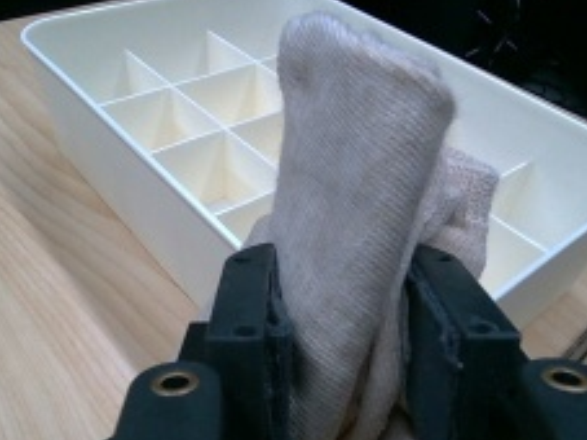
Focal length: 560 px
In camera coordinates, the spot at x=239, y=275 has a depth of 8.7 cm.
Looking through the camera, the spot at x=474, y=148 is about 33.8 cm away.
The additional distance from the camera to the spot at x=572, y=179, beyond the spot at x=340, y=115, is 21.3 cm.
